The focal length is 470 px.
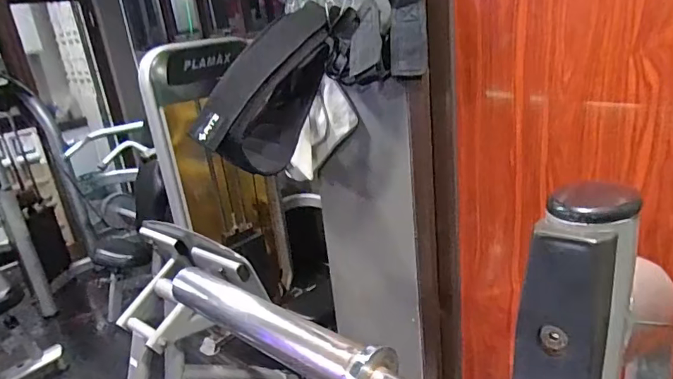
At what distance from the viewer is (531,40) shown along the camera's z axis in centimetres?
85.3

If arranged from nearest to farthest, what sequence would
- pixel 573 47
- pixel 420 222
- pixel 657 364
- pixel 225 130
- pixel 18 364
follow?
pixel 657 364 → pixel 573 47 → pixel 225 130 → pixel 420 222 → pixel 18 364

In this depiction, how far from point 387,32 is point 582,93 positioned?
361 millimetres

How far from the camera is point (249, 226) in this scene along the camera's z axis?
7.904 ft

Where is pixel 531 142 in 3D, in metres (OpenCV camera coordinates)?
(0.373, -0.089, 0.911)

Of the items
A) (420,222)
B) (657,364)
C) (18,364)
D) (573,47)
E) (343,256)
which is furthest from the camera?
(18,364)

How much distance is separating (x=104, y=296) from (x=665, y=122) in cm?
260.9

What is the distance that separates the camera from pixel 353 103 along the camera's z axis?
42.83 inches

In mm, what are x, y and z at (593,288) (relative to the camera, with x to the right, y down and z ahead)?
(161, 62, 297)

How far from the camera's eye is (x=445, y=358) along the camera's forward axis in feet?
3.947

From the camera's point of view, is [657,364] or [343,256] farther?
[343,256]

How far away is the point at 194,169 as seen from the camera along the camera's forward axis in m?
2.117

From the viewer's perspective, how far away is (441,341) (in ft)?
3.904

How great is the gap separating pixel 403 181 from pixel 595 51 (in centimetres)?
46.1

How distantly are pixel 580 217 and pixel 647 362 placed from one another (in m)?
0.506

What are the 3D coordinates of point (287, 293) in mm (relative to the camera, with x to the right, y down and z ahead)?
(-280, 588, 2650)

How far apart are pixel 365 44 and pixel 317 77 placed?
257mm

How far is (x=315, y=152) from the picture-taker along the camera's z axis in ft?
3.861

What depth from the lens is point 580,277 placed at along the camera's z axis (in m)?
0.296

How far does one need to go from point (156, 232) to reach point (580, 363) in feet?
4.613

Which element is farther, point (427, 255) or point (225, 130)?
point (427, 255)

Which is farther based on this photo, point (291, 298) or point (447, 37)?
point (291, 298)

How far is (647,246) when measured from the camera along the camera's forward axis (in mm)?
827
